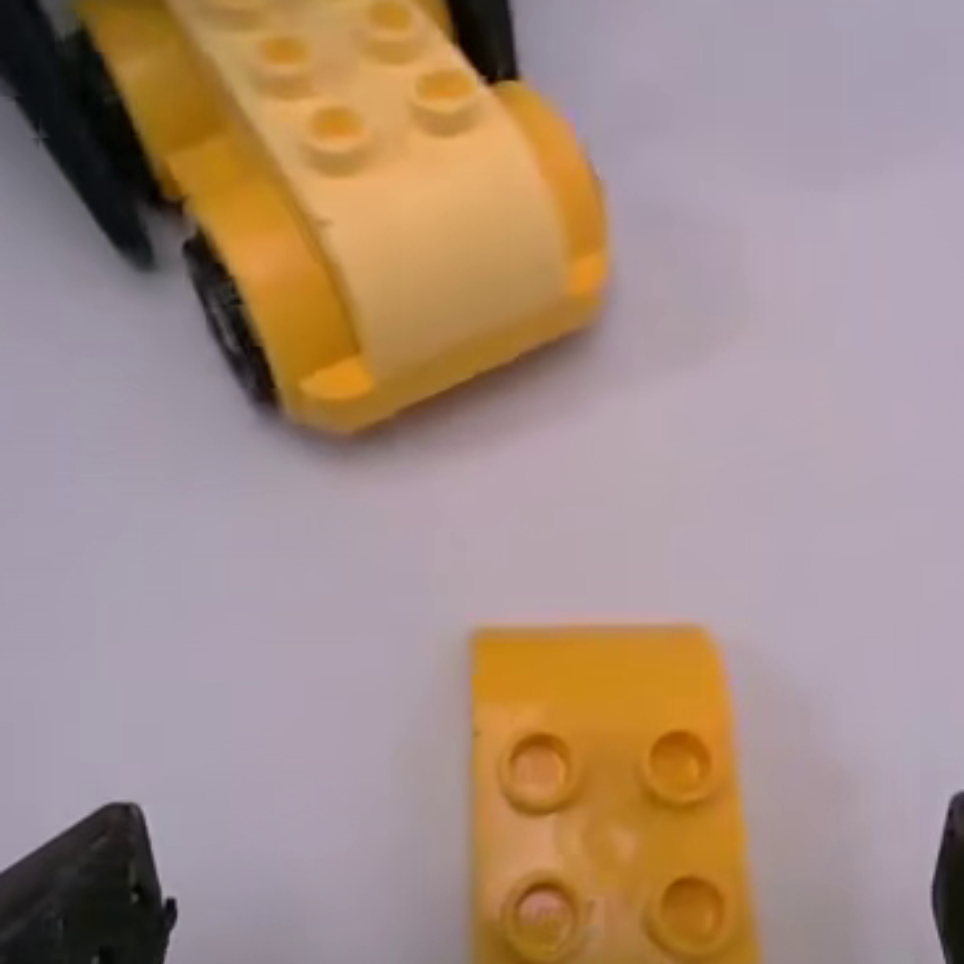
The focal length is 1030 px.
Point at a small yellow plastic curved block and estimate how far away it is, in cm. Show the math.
Pixel: (613, 866)
Edge pixels: (472, 861), (746, 861)
Apparent size = 746 - 472 = 274 px
True size ~ 3.0 cm
Distance from the camera = focal length * true size / apparent size = 1030 * 3.0 / 274 = 11.3 cm
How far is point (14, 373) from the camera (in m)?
0.164
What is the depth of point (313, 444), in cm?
16.2
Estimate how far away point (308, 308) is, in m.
0.139
